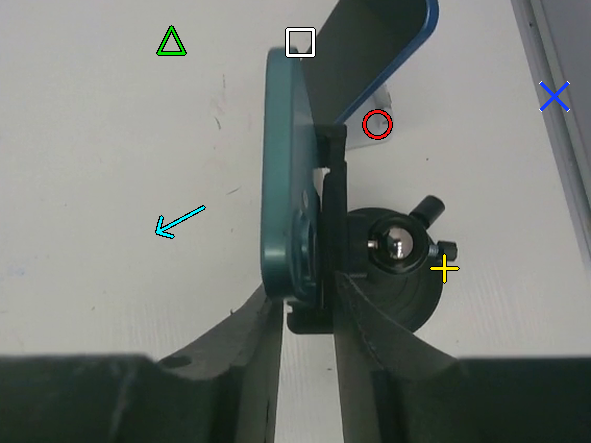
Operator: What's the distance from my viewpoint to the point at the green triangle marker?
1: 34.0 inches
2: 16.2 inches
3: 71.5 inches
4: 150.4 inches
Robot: 2
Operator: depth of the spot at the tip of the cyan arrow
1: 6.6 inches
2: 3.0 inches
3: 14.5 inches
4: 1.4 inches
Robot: 3
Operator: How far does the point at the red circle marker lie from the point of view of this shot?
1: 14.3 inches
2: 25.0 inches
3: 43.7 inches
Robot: 1
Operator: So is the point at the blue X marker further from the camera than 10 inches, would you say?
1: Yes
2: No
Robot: 1
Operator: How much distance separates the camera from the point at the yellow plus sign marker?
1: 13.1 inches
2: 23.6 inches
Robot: 1
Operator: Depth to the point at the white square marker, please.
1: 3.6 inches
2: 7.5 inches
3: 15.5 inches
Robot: 3
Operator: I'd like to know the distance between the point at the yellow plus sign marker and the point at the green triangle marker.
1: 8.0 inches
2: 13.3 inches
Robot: 2
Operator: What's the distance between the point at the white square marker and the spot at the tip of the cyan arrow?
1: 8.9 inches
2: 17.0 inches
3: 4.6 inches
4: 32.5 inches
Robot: 1
